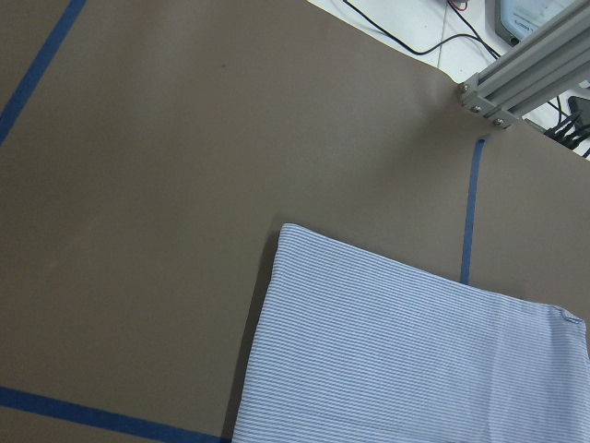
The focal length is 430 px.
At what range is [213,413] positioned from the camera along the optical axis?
0.291m

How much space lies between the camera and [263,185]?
1.164 feet

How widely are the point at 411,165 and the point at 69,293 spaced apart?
1.037ft

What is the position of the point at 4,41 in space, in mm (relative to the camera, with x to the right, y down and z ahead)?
(-209, -132, 306)

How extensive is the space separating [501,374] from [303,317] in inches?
7.99

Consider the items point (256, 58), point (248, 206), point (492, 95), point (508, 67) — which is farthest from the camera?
point (492, 95)

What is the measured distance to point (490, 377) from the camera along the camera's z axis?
38.8 cm

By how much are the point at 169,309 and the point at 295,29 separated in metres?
0.286

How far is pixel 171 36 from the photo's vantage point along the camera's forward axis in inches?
14.15

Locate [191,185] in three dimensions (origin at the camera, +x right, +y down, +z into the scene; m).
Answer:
(-0.080, -0.029, 0.331)

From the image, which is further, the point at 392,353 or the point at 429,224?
the point at 429,224

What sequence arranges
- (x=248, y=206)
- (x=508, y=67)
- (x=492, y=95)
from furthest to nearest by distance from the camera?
(x=492, y=95)
(x=508, y=67)
(x=248, y=206)

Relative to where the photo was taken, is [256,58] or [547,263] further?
[547,263]

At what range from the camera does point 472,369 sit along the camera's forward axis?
0.382m

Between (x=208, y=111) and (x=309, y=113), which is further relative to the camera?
(x=309, y=113)

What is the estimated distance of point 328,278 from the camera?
354 millimetres

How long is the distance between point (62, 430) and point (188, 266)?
126mm

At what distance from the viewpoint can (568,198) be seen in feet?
1.652

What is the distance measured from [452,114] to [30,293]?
42.2 cm

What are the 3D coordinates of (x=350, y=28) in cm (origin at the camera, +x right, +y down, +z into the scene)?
(5.7, -20.3, 44.4)

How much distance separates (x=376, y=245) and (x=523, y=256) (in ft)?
0.587

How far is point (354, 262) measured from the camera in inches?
14.41

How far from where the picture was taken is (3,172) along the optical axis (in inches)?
11.13
